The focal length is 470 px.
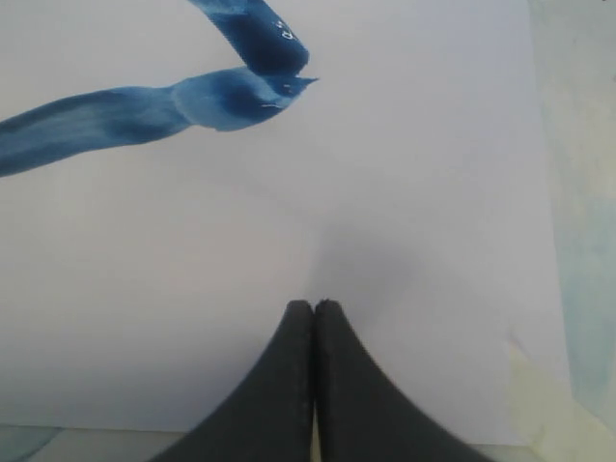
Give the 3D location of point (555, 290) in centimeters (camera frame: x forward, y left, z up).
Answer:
(15.5, -7.9, -1.9)

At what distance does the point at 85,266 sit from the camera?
0.413ft

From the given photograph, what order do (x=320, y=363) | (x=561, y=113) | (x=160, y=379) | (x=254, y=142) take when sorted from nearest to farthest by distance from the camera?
1. (x=320, y=363)
2. (x=160, y=379)
3. (x=254, y=142)
4. (x=561, y=113)

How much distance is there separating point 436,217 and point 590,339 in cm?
6.1

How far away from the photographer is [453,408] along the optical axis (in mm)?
137

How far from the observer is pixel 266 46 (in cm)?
15.7

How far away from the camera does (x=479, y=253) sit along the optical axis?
0.153 metres

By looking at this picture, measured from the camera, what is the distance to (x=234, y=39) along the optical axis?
0.155 metres

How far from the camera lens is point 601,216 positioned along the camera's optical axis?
16.8 cm

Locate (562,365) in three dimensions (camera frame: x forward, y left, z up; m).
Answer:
(0.148, -0.077, -0.041)

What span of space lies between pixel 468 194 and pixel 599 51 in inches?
3.77

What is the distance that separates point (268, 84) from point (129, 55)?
0.142ft

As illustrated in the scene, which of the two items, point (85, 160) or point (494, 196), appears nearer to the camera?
point (85, 160)

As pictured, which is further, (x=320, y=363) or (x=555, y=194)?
(x=555, y=194)

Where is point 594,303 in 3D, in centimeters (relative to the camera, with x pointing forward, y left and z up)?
(15.7, -9.2, -2.3)

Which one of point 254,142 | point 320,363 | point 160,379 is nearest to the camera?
point 320,363

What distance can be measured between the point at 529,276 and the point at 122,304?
123 mm

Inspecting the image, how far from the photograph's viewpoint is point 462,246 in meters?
0.152

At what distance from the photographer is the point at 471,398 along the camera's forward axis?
139 millimetres

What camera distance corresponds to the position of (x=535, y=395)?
14.3 cm

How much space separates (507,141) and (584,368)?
0.077m

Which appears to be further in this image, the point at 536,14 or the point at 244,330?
the point at 536,14

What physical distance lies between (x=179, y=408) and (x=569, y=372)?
0.375ft
